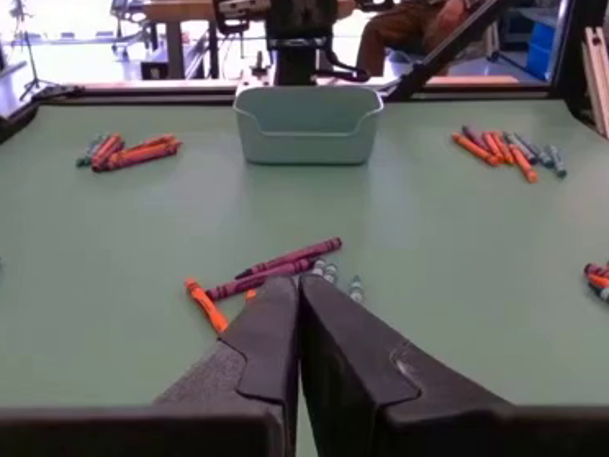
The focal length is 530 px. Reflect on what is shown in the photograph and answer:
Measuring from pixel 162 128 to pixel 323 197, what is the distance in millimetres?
281

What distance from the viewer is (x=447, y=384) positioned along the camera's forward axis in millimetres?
66

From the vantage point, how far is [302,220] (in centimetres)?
46.3

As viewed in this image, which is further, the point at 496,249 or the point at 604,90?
the point at 604,90

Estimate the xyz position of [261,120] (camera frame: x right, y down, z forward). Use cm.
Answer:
(-5.2, -12.6, 61.5)

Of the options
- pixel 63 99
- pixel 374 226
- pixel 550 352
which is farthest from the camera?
pixel 63 99

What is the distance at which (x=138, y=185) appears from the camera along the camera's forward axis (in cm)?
52.4

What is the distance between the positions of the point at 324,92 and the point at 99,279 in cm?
33.4

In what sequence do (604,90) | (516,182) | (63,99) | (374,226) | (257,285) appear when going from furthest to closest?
(63,99)
(604,90)
(516,182)
(374,226)
(257,285)

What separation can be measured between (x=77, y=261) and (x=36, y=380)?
4.95 inches

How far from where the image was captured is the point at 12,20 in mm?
3617

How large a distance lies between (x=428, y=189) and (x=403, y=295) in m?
0.171

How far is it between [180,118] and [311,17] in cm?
25.5

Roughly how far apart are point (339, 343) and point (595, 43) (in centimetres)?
74.3

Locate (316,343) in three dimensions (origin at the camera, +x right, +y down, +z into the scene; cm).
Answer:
(0.2, 1.8, 8.6)

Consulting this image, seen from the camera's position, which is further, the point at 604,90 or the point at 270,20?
the point at 604,90

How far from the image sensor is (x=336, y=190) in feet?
1.686

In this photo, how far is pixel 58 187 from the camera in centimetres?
52.3

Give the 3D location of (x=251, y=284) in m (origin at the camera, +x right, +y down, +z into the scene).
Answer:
(-0.039, 0.040, 0.381)

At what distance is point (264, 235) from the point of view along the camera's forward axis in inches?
17.47

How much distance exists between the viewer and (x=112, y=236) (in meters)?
0.440

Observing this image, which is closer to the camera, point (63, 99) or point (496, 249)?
point (496, 249)

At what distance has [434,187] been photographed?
51.9 centimetres
